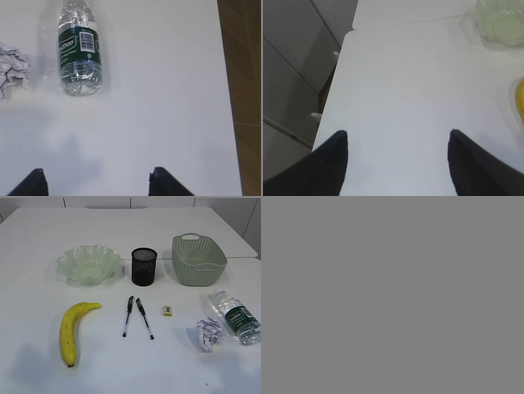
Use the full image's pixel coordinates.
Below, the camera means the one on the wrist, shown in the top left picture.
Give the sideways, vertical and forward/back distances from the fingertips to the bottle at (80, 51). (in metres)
Left by 0.019 meters, up by 0.008 meters, forward by 0.270 meters
